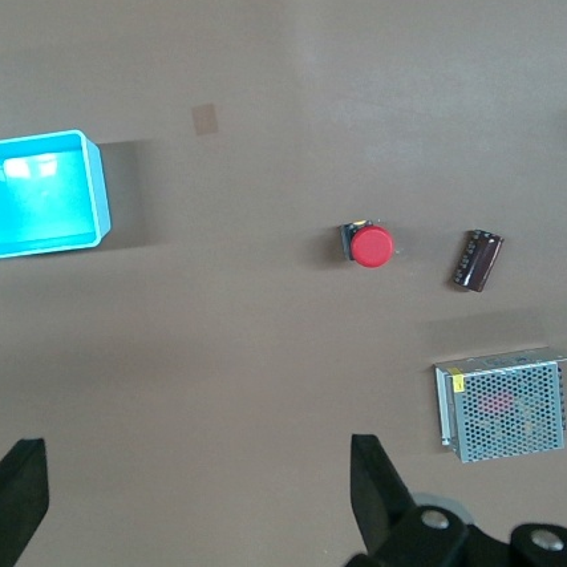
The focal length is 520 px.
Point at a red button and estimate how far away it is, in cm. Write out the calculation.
Position in the image: (372, 244)
Edges: (351, 246), (393, 246)
Span in the image = 393 − 351 = 42 px
True span ≈ 3.9 cm
Depth = focal length × true span ÷ span in the image = 520 × 3.9 ÷ 42 = 48.3 cm
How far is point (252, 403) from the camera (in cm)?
57.5
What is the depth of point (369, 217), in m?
0.545
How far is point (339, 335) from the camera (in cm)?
56.3
